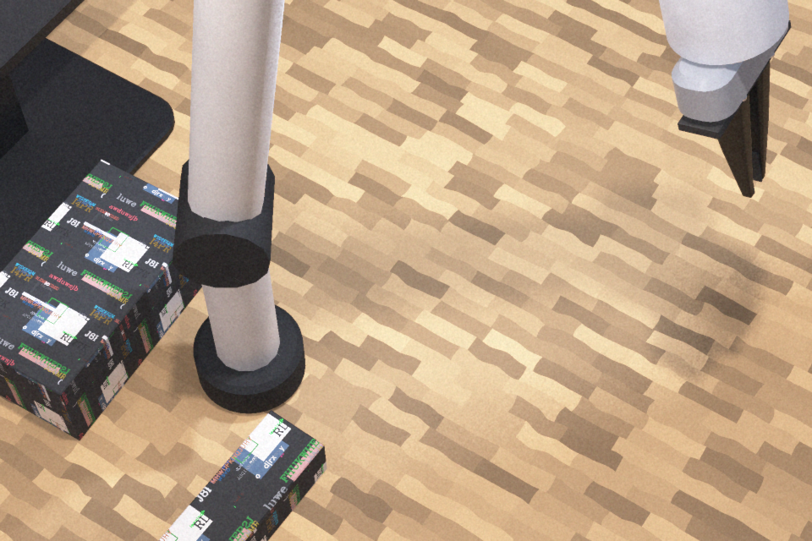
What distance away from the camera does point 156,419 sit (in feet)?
3.23

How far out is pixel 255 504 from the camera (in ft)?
2.99

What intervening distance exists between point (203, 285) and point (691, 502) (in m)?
0.35

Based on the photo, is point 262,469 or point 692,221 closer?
point 262,469

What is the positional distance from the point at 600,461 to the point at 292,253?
0.27 m

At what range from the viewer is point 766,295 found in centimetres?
104.1

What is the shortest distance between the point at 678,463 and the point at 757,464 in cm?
5.3

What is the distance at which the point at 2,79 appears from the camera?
1055 mm

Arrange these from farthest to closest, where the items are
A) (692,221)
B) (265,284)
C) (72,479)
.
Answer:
(692,221), (72,479), (265,284)

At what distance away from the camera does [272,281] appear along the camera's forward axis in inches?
41.28

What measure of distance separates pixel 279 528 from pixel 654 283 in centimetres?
32.5

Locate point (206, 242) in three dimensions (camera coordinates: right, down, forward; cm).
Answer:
(-11.4, -1.6, 82.3)

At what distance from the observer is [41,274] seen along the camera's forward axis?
3.192ft

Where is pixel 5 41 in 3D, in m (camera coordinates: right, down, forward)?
(-0.284, -0.162, 1.021)

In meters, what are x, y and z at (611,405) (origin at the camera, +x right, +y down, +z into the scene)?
(0.141, 0.093, 0.992)

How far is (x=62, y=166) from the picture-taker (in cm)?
109.4

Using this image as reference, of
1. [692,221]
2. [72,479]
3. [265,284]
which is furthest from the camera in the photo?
[692,221]

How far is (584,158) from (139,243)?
35.1cm

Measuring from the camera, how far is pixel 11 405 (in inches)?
39.07

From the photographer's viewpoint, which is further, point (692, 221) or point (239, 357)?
point (692, 221)

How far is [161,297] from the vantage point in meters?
0.99

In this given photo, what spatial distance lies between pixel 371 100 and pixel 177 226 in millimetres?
341

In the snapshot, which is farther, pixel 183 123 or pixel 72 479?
pixel 183 123
